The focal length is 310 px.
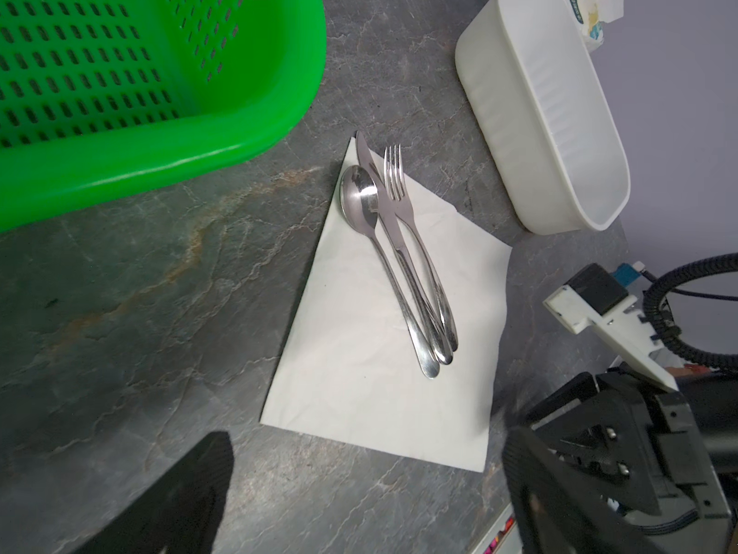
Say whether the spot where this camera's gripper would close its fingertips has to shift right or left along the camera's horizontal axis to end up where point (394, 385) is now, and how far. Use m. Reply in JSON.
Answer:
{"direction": "right", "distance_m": 0.022}

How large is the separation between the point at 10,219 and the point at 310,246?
15.1 cm

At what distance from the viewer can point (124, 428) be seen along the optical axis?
0.15 meters

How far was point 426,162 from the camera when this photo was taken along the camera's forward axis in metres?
0.29

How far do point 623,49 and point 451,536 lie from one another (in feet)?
2.17

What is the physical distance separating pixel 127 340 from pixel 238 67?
141 mm

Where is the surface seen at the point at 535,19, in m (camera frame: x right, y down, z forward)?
(0.193, -0.280, 0.362)

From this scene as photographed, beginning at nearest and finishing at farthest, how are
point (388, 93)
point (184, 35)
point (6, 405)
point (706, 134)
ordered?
point (6, 405) < point (184, 35) < point (388, 93) < point (706, 134)

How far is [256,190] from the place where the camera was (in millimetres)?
199

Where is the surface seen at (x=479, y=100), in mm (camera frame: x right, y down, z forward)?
(113, -169, 319)

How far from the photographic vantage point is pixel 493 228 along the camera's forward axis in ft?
1.08

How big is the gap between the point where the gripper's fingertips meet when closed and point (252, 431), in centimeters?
11.1

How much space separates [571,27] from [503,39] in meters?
0.15

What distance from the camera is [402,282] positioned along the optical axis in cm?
25.1

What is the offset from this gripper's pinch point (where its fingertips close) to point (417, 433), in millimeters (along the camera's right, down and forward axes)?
(39, 61, 143)

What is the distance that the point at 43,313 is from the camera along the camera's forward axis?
138 mm

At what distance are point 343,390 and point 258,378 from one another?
0.188 ft

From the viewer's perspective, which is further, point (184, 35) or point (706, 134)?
point (706, 134)

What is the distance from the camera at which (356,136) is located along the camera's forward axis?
246 mm

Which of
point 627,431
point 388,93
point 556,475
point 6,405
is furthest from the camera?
point 388,93

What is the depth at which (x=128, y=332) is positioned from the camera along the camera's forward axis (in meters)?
0.15

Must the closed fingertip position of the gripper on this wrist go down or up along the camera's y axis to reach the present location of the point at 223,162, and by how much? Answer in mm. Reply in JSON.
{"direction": "up", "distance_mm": 84}

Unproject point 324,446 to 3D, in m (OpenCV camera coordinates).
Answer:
(-0.029, 0.101, 0.200)

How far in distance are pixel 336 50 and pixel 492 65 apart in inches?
5.86

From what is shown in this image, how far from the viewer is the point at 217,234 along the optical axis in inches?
7.19

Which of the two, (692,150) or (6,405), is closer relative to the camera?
(6,405)

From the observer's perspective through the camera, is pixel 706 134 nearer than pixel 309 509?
No
